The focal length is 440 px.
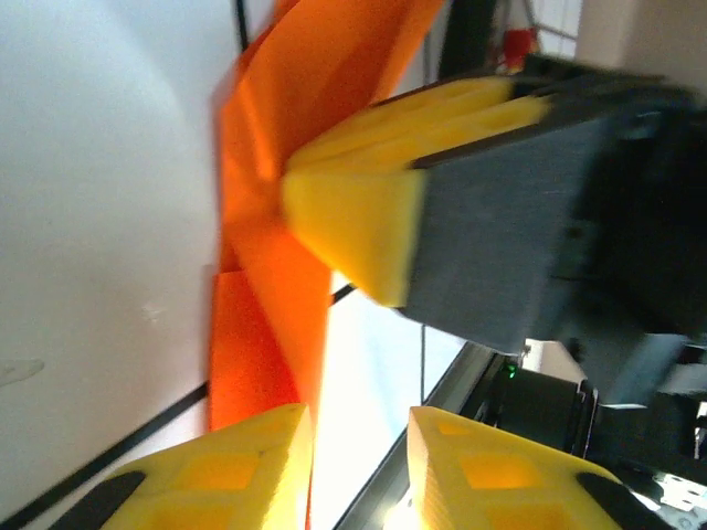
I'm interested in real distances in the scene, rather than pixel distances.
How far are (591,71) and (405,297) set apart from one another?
7.9 cm

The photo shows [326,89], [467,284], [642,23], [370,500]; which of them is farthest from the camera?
[642,23]

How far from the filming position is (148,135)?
83mm

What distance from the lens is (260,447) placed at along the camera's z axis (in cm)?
7.1

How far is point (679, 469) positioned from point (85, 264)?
34.5 cm

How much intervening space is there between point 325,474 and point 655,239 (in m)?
0.13

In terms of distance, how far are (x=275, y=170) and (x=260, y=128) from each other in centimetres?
1.1

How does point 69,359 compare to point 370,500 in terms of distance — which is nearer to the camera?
point 69,359

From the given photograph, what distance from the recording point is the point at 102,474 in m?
0.09

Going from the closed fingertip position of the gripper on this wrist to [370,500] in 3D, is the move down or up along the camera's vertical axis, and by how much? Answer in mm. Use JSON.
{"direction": "down", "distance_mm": 75}

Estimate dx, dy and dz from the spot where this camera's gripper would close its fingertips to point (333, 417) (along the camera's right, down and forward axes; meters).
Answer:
(-0.008, 0.021, 0.068)

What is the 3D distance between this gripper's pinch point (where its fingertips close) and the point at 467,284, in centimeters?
3.9

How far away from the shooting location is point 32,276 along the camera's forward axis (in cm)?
7.0

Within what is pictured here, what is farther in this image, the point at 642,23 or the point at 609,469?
the point at 642,23

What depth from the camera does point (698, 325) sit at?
84 mm

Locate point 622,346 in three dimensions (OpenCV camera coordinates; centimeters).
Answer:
(6.1, 1.8, 9.7)

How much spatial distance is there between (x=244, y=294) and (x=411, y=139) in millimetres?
55

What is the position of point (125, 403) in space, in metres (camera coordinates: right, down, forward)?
(-0.046, 0.028, 0.088)

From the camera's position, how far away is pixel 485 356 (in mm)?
344

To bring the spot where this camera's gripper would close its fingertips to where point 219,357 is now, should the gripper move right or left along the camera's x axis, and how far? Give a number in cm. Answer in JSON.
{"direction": "left", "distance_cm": 3.4}

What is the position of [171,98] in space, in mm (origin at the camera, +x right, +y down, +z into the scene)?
(-35, -33, 85)

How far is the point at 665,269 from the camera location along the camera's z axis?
0.09 meters

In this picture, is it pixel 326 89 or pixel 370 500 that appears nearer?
pixel 326 89

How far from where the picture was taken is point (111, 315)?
0.271ft

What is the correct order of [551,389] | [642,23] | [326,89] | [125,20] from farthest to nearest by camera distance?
1. [642,23]
2. [551,389]
3. [326,89]
4. [125,20]

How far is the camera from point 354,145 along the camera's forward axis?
0.11 metres

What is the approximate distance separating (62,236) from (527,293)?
9.2 centimetres
